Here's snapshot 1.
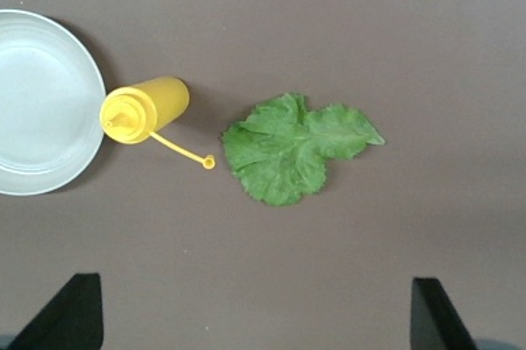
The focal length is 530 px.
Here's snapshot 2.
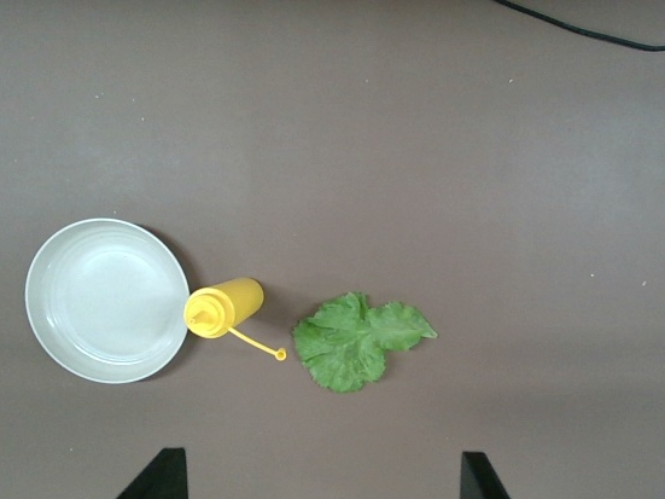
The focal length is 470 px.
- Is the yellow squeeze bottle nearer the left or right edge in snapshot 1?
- Left
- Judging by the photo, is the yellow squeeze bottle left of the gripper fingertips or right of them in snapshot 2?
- Left
